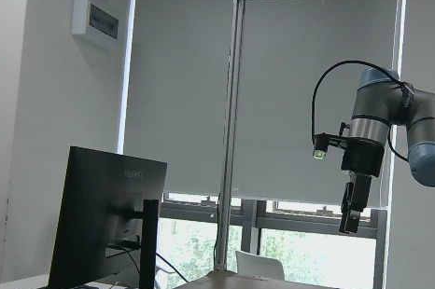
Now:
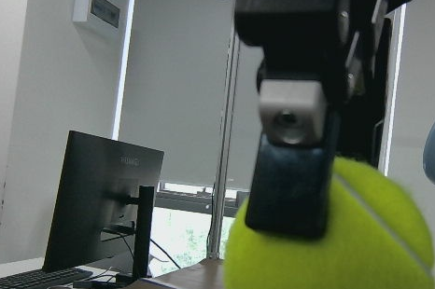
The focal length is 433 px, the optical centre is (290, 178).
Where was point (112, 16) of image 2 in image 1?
[111, 27]
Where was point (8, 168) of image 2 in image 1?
[11, 183]
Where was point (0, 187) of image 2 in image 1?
[3, 203]
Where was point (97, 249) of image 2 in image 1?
[102, 265]
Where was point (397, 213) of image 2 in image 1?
moved
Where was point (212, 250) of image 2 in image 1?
[219, 261]
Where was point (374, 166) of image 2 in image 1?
moved
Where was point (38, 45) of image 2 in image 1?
[38, 59]
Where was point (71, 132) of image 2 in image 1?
[72, 148]
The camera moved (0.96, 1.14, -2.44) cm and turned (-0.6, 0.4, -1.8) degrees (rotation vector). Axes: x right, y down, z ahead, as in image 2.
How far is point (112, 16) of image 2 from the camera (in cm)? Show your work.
Same point in image 1: (111, 27)
Lens distortion: small
Without the rotation = (111, 27) rotated by (0.6, -0.4, 1.8) degrees = (112, 16)
Shift in x = 112 - 112 = 0 px, too small to triangulate
Estimated depth ~ 266.7 cm
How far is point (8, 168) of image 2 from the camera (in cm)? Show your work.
Same point in image 1: (11, 183)
Lens distortion: small
Without the rotation = (11, 183) rotated by (0.6, -0.4, 1.8) degrees = (7, 170)
Shift in y = 170 - 168 = 2 px, too small to triangulate
Estimated depth ~ 211.2 cm
